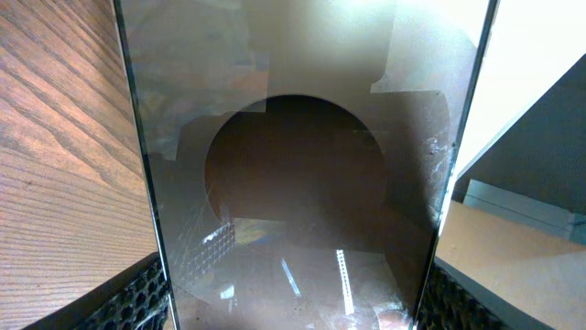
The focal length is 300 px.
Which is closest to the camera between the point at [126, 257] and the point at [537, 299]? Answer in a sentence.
Of the point at [126, 257] and the point at [537, 299], the shallower in depth is the point at [126, 257].
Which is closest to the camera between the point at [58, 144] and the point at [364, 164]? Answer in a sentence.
Of the point at [58, 144] and the point at [364, 164], the shallower in depth is the point at [364, 164].
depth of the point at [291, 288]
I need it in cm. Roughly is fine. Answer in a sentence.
The camera sees the point at [291, 288] at a depth of 9 cm.
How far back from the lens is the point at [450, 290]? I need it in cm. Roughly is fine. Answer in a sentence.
The z-distance from the camera to the point at [450, 290] is 8 cm.
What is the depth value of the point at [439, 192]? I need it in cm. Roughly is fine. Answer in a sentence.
Seen from the camera, the point at [439, 192] lies at a depth of 7 cm.
